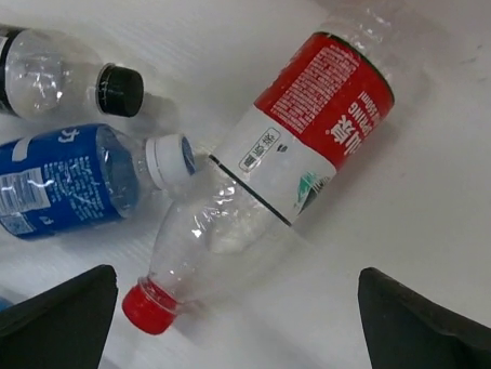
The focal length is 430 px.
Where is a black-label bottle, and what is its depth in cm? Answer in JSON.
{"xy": [5, 67], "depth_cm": 25.2}
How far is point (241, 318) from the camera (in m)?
0.277
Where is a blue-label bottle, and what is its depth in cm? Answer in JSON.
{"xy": [60, 187], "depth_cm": 23.8}
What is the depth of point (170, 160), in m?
0.246
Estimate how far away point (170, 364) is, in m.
0.282
